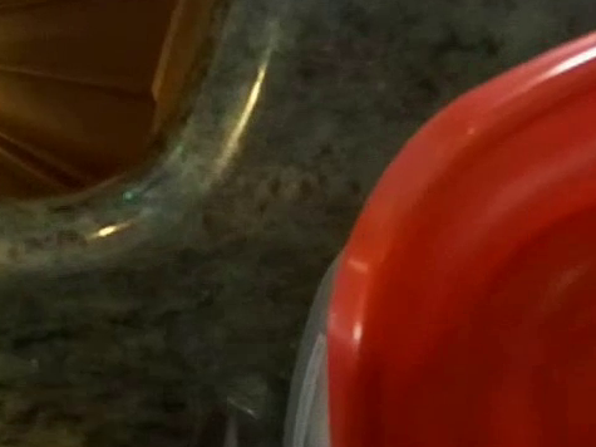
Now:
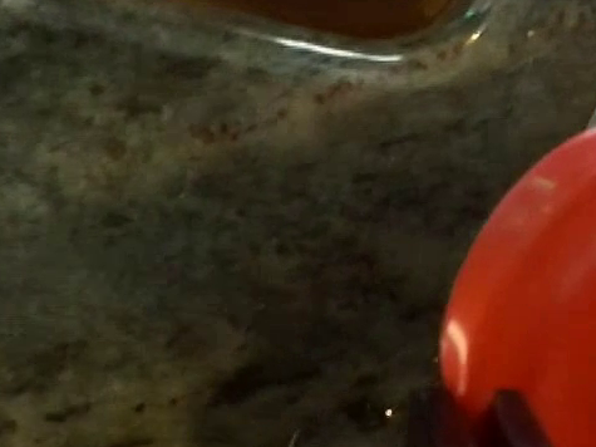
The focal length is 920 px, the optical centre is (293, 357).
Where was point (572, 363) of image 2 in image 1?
moved
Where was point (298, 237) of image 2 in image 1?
out of view
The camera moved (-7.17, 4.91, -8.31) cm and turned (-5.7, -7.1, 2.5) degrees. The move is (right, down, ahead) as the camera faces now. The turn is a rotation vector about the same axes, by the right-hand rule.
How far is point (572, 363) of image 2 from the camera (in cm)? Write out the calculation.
In image 1: it moved, so can't triangulate
Depth ≈ 17.9 cm
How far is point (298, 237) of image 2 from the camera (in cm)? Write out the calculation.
In image 1: out of view, so can't triangulate
Depth ≈ 32.1 cm
